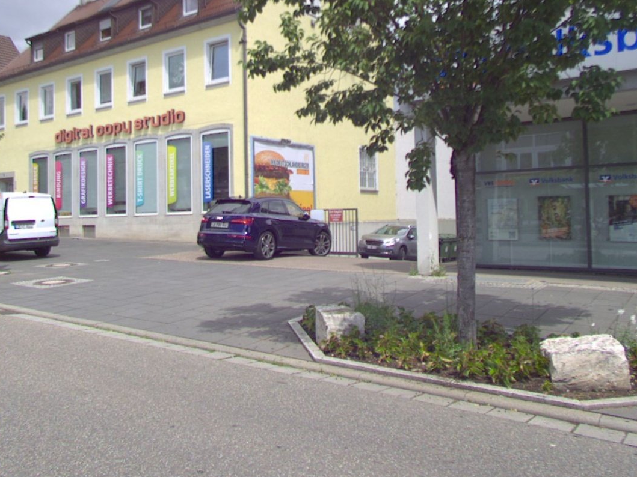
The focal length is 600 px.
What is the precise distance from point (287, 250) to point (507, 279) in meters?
7.04

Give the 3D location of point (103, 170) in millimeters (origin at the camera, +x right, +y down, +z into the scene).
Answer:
(-8727, -2634, 23510)

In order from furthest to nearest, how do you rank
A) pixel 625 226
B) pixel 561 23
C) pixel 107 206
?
pixel 107 206
pixel 625 226
pixel 561 23

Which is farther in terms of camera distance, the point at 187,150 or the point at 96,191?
the point at 96,191

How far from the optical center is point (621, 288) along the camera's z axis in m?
9.53

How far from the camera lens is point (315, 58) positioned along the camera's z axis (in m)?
6.98

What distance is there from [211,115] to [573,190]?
12315mm

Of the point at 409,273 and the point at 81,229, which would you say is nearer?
the point at 409,273

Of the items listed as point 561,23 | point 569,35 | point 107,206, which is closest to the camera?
point 561,23

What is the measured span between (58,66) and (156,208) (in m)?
8.55

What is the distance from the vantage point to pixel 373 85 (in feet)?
21.5

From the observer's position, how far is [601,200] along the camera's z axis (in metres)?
11.8

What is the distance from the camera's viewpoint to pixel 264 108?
20.2 m

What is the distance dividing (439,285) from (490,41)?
5.38m

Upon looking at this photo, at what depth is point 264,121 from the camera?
2018 centimetres

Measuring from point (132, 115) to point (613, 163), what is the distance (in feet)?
56.3

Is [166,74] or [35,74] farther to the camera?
[35,74]

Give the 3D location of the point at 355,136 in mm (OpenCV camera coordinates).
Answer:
(1523, -4259, 25478)

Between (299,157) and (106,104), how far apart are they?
8395 mm

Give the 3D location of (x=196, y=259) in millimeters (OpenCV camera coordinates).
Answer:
(-3150, 524, 15247)

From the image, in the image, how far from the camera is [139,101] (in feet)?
72.9

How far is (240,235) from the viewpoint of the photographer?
48.0 ft

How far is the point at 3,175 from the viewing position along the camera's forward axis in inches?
1087
